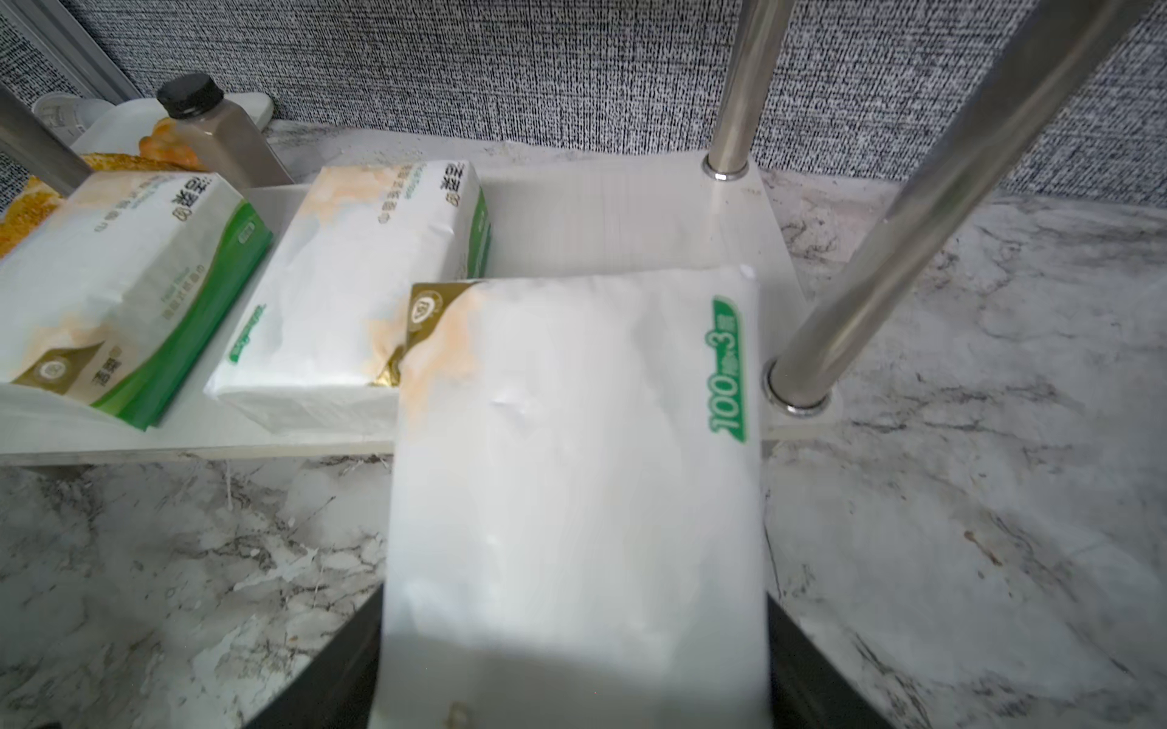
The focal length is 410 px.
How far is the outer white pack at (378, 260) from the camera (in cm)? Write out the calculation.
Physical span ~ 15.0 cm
Opposite edges: (282, 431), (435, 161)
Apparent span = sqrt((435 - 282)**2 + (431 - 161)**2) = 310 px
Depth = focal length * physical span / apparent span = 410 * 15.0 / 310 = 19.8 cm
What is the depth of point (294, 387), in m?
0.17
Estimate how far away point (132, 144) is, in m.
0.48
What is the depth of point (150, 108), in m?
0.52
